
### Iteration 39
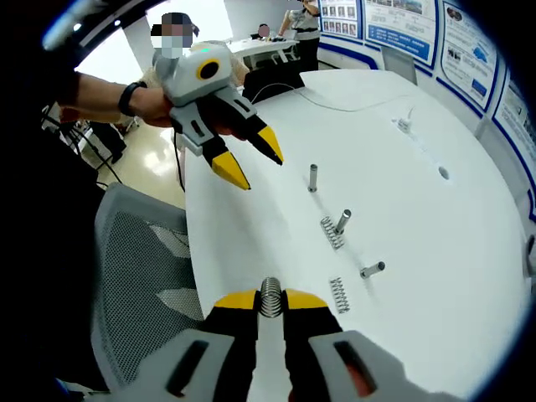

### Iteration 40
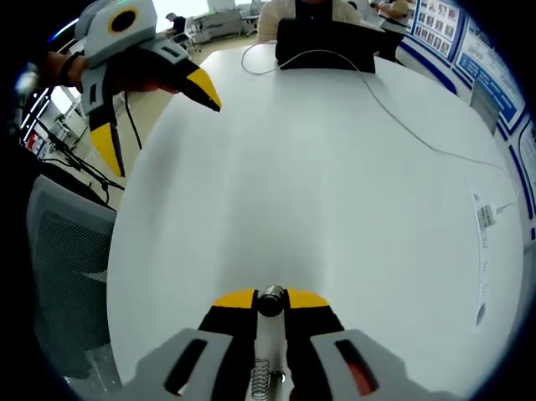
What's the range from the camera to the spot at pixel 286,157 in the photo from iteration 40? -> 19.0 cm
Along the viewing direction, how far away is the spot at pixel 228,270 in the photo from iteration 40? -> 15.1 cm
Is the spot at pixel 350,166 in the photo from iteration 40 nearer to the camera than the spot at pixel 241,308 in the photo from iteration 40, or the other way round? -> the spot at pixel 241,308 in the photo from iteration 40
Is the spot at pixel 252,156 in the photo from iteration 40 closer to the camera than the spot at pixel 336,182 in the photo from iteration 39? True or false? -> true
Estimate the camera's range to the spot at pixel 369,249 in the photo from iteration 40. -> 14.7 cm
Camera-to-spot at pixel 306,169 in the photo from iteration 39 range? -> 33.1 cm
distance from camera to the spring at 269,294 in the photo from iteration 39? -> 11.0 cm
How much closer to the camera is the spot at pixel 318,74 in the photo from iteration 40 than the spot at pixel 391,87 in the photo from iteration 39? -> 25.1 cm
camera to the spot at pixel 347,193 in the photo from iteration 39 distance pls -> 29.0 cm
